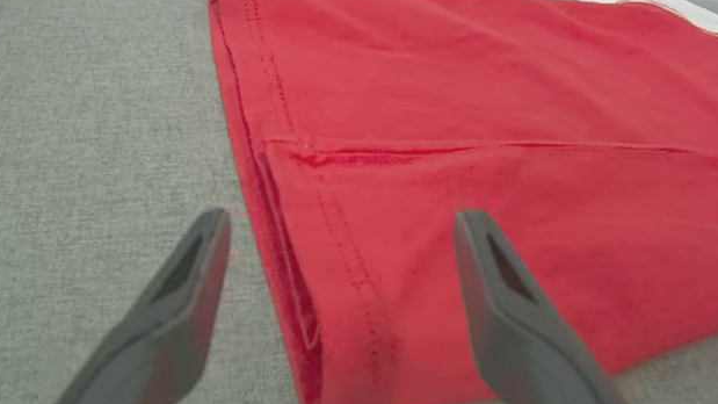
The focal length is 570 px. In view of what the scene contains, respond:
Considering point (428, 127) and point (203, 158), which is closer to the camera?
point (203, 158)

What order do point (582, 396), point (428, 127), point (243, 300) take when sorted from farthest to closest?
point (428, 127)
point (243, 300)
point (582, 396)

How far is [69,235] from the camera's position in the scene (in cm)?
15.6

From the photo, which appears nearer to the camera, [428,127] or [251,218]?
[251,218]

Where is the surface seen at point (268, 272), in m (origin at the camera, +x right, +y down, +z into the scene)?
(-0.026, 0.020, 0.161)

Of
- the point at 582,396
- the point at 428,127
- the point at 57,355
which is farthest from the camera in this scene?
the point at 428,127

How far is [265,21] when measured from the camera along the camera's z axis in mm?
252

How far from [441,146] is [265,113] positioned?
65 millimetres

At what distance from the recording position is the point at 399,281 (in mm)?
148

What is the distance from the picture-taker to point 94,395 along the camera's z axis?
0.221 ft

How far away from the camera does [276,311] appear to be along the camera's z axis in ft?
0.504

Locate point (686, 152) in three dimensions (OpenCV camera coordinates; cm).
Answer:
(13.1, -2.0, 22.9)

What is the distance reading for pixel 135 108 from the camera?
0.655ft

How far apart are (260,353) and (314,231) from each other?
36 mm

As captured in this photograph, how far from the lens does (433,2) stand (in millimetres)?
292

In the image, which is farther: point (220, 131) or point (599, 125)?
point (599, 125)

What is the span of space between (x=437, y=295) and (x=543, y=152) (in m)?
0.086

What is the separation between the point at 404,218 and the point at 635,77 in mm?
187

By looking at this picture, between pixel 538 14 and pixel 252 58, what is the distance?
0.549 ft

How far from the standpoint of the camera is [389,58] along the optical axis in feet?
0.828

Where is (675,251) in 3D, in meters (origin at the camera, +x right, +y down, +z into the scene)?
(0.099, 0.016, 0.178)

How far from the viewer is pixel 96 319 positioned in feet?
0.461
